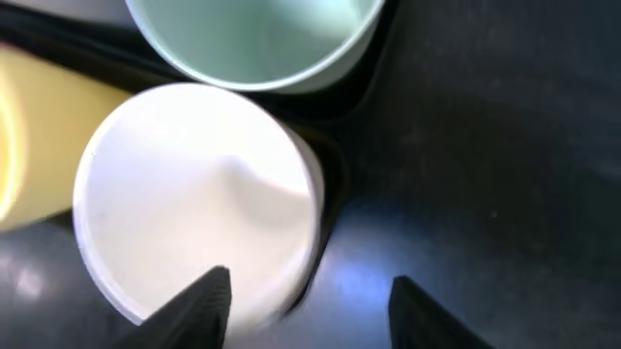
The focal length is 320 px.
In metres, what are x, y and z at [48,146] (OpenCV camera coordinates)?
(-0.092, -0.011, 0.111)

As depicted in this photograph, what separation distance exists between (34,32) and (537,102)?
11.22 inches

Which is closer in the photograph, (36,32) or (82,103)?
(82,103)

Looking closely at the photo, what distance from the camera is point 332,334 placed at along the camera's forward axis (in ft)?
0.586

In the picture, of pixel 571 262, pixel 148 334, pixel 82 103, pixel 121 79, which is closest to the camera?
pixel 148 334

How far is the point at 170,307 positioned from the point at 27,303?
0.223 meters

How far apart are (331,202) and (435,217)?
2.11 inches

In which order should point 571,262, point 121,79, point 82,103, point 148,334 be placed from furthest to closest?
point 121,79
point 571,262
point 82,103
point 148,334

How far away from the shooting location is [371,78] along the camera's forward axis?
159 mm

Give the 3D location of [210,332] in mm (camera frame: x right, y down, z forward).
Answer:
(-24, 38, 78)

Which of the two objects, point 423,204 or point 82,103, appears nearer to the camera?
point 82,103

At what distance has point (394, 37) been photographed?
0.156 meters

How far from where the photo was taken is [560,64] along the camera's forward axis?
145mm

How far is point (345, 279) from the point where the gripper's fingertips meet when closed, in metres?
0.082

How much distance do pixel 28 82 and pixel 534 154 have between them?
20.9 centimetres

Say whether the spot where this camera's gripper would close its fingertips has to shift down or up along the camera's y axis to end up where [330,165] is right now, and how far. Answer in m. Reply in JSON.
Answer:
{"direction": "up", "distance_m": 0.041}

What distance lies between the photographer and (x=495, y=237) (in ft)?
0.521

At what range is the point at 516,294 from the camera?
16.0 centimetres

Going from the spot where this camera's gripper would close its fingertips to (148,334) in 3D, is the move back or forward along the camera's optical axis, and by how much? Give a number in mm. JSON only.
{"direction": "back", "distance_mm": 34}

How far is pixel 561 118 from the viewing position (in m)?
0.148

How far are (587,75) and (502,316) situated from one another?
12.3 cm

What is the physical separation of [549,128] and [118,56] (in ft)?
0.766

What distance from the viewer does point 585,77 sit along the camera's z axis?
14.4 centimetres

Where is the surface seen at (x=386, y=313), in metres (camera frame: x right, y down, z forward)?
(0.042, 0.074, 0.172)

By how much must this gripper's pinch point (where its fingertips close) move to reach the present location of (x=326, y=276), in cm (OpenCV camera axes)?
(0.9, 2.0, 7.8)

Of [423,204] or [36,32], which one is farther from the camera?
[36,32]

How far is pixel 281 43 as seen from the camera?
168mm
